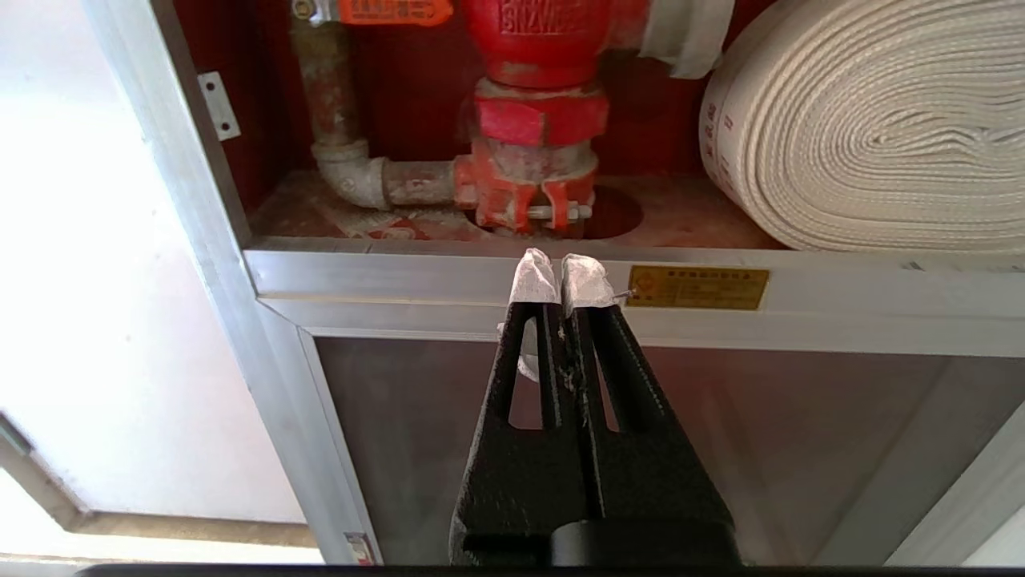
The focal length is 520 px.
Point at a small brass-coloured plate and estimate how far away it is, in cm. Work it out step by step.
Pixel: (667, 287)
Edges: (629, 285), (764, 290)
Apparent size = √((764 - 629)² + (290 - 285)²) = 135 px
True size ≈ 9.2 cm
Depth = focal length × true size / apparent size = 520 × 9.2 / 135 = 35.4 cm
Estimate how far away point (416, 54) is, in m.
0.432
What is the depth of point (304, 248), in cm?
36.1
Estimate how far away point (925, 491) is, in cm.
47.7
